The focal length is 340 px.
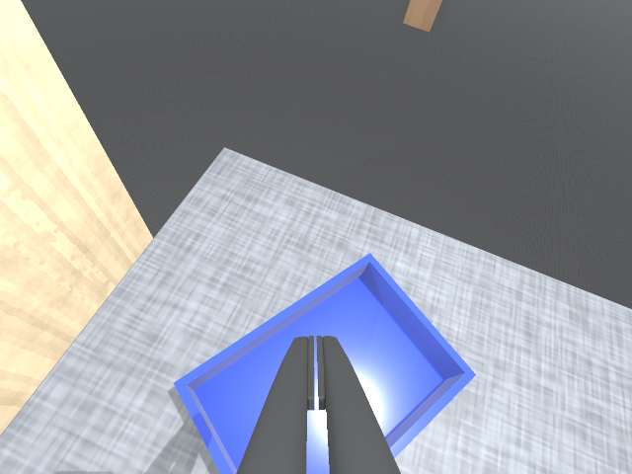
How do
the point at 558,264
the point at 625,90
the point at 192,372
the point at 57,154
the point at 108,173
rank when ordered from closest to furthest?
1. the point at 192,372
2. the point at 57,154
3. the point at 108,173
4. the point at 558,264
5. the point at 625,90

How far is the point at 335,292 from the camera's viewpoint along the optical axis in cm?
38.4

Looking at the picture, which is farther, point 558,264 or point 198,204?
point 558,264

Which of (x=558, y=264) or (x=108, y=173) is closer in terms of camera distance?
(x=108, y=173)

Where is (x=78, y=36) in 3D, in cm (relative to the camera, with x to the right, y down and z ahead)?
(-106.4, -90.0, 153.3)

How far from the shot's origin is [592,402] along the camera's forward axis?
14.32 inches

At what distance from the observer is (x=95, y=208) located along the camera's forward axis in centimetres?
66.8

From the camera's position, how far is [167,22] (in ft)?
5.483

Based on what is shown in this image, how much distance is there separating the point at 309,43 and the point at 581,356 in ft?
5.845

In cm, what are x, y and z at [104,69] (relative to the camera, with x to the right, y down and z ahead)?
(-89.5, -70.7, 144.6)

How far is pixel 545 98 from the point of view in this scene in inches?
69.63

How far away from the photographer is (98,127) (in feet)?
4.212

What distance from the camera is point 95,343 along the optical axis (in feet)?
1.081

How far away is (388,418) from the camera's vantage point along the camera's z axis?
0.327m

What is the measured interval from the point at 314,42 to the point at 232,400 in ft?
6.006

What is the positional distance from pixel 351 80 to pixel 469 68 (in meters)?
0.689

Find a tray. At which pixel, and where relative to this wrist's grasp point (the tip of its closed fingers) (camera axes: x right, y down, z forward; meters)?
(374,345), offset (0.062, 0.077, 0.238)
